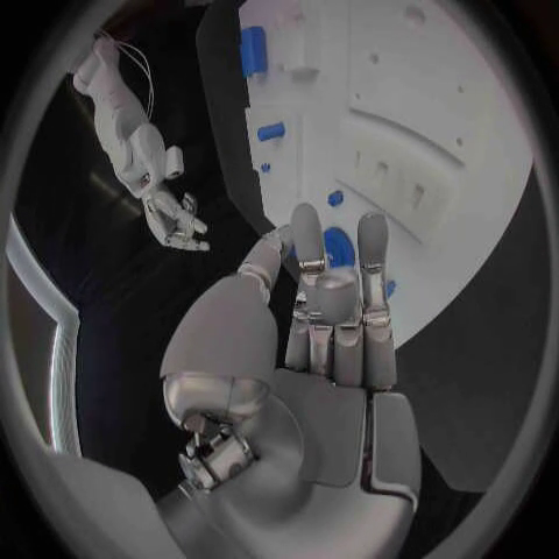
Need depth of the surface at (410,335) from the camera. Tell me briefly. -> The surface at (410,335) appears at a camera distance of 162 millimetres.
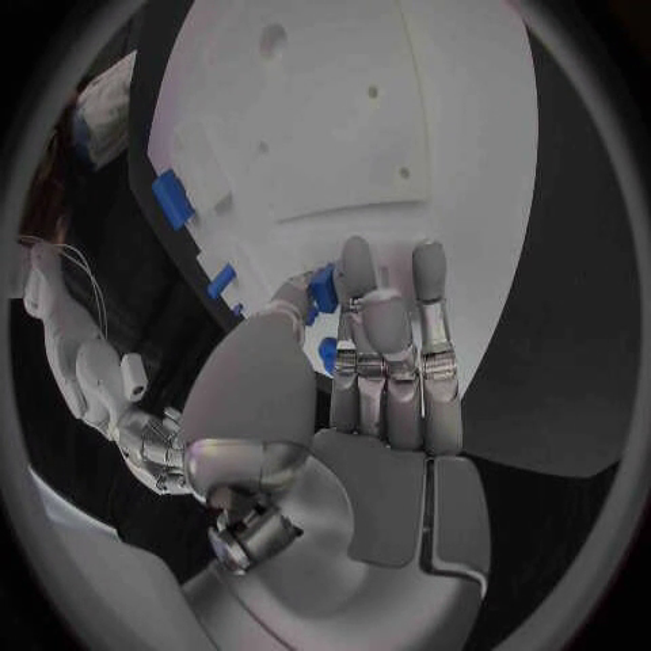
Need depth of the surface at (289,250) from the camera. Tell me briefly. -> The surface at (289,250) appears at a camera distance of 146 millimetres.
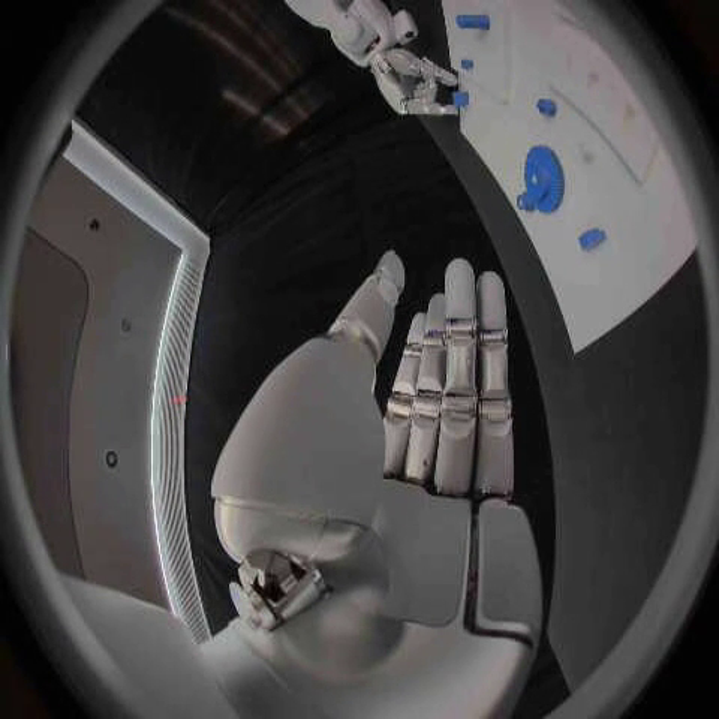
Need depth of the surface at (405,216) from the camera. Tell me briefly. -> The surface at (405,216) appears at a camera distance of 695 millimetres.
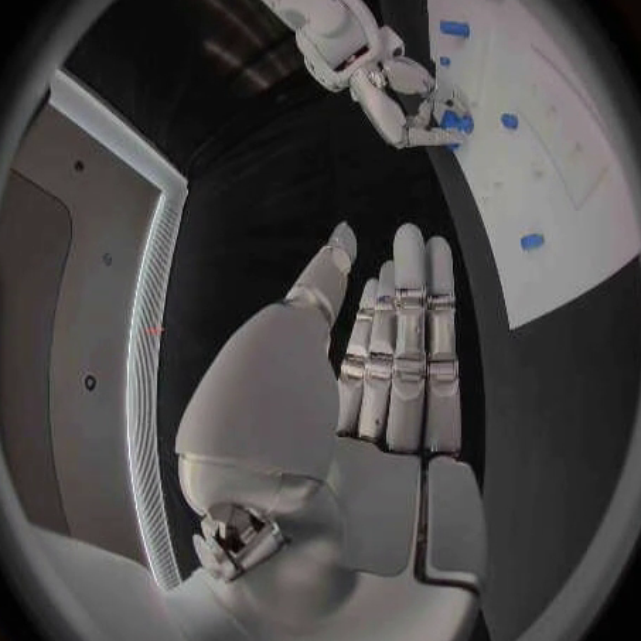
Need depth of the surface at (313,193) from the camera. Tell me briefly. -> The surface at (313,193) appears at a camera distance of 798 millimetres.
